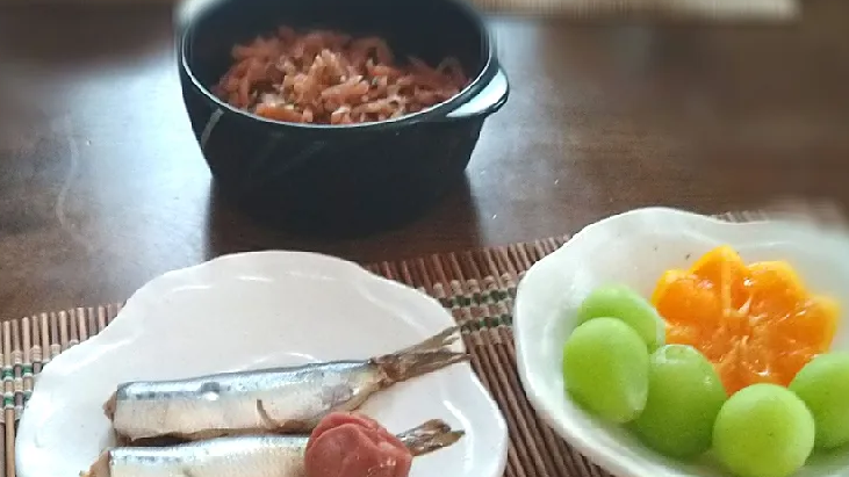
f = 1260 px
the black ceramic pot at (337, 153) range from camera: 52.4 centimeters.
